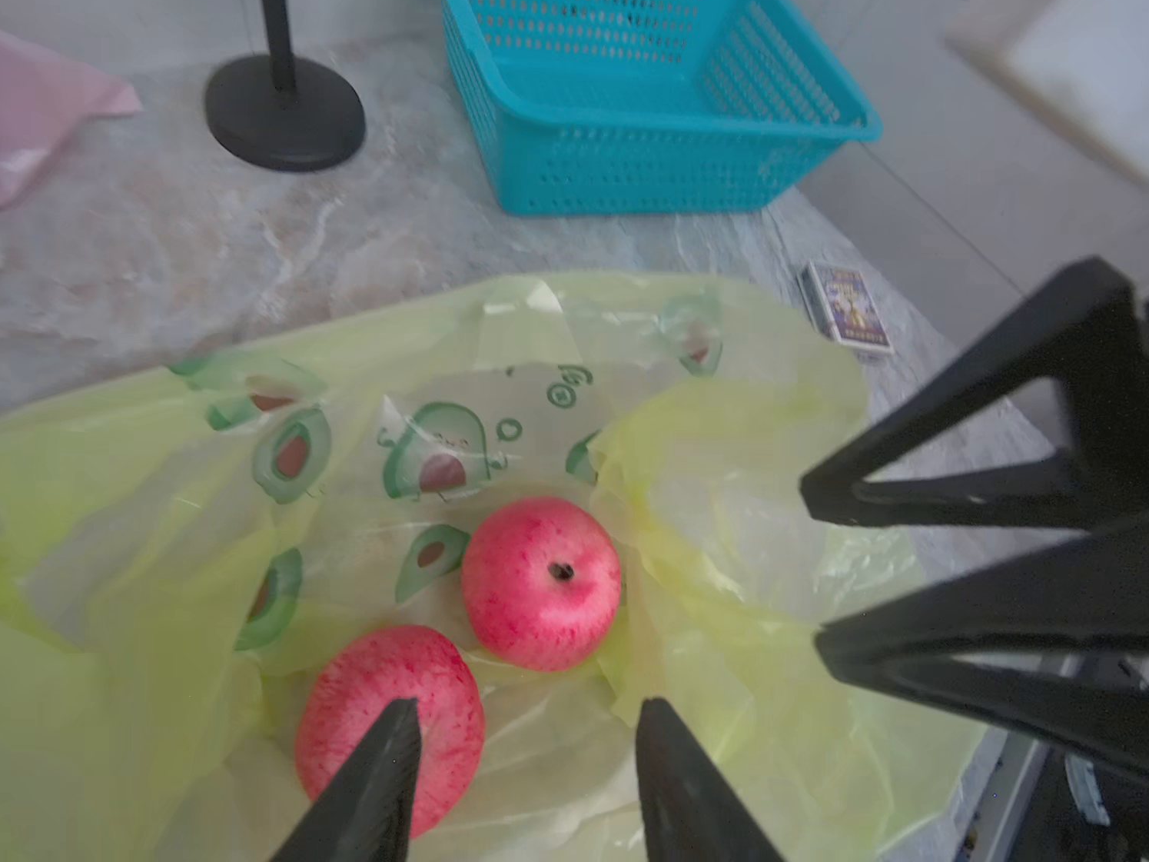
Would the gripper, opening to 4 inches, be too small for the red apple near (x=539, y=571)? No
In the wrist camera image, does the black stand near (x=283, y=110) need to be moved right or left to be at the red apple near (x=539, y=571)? right
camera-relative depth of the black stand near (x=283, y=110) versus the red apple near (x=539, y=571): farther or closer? farther
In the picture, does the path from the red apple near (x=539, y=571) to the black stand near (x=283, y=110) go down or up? up
